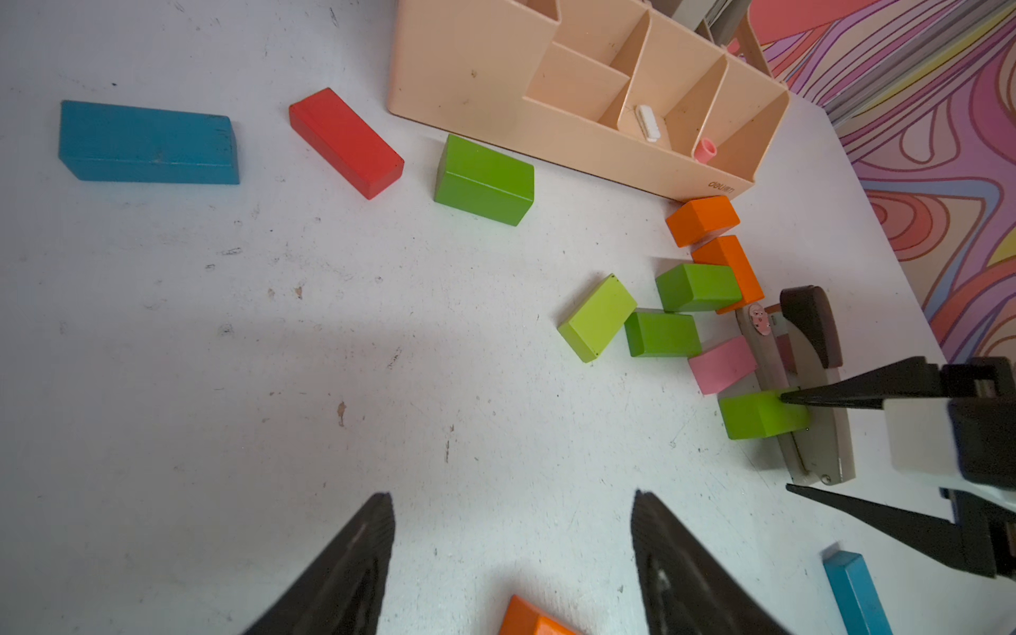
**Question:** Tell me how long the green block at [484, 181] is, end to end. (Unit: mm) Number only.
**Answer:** 61

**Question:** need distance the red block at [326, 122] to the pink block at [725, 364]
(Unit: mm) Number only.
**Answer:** 318

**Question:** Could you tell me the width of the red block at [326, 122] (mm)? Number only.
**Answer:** 31

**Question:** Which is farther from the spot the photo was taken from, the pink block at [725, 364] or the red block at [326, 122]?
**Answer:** pink block

